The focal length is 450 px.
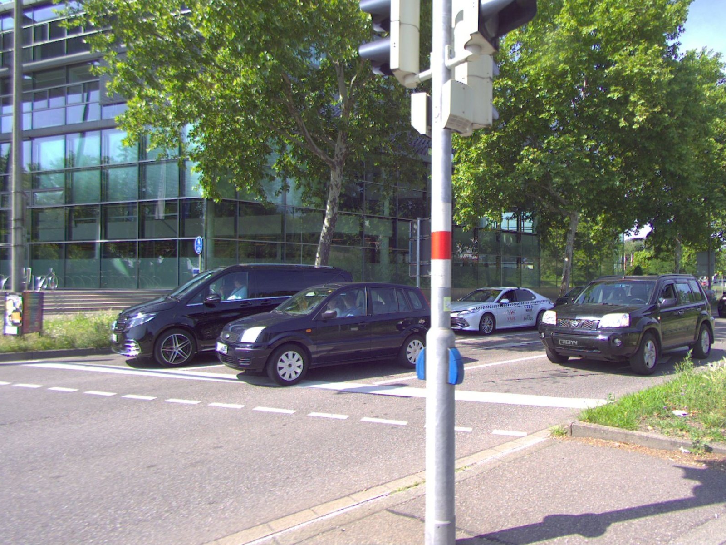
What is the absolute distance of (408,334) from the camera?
8.08 metres

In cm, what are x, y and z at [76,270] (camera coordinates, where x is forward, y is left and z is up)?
(4142, 2595, 15)

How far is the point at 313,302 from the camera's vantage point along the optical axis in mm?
7093

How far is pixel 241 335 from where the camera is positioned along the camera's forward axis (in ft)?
22.2

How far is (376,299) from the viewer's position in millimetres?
8927

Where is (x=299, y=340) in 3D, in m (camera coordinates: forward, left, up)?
(6.94, 0.98, -1.02)

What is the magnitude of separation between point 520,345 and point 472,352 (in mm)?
1660

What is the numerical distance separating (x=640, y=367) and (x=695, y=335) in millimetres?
2503

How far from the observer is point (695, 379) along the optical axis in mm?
4656

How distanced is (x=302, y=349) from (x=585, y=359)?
506 centimetres

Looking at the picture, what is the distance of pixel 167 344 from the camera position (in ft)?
27.1

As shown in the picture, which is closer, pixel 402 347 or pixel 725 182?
pixel 402 347

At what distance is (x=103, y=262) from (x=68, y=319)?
32.0 meters

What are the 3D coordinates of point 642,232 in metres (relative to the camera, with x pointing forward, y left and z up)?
(29.51, -18.87, 2.61)

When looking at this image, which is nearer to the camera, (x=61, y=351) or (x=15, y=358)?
(x=15, y=358)

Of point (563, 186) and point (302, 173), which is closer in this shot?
point (302, 173)

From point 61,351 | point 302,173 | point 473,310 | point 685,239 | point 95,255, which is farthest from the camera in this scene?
point 95,255

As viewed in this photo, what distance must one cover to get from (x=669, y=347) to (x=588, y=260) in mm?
49230

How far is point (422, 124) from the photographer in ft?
8.32

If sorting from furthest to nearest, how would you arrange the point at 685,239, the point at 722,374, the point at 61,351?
the point at 685,239
the point at 61,351
the point at 722,374

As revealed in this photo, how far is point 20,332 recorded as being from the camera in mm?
9915

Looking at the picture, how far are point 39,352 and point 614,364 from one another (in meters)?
11.1

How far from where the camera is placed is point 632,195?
2973 cm
